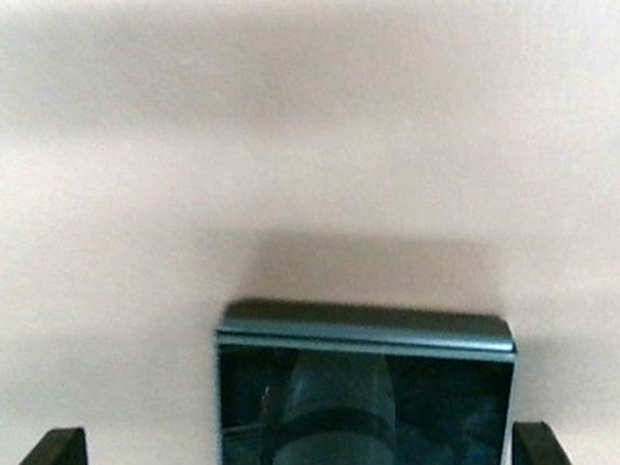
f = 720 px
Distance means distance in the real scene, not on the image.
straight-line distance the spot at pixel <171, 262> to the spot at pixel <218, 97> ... 0.045 metres
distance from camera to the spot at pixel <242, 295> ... 0.187 metres
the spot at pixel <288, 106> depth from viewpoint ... 0.168 metres
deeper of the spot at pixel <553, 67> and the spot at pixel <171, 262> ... the spot at pixel <171, 262>
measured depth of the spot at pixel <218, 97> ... 0.169 metres
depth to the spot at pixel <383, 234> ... 0.177 metres
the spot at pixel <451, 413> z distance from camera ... 0.176 metres
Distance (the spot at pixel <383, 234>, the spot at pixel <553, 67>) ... 0.056 metres
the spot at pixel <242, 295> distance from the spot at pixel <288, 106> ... 0.051 metres
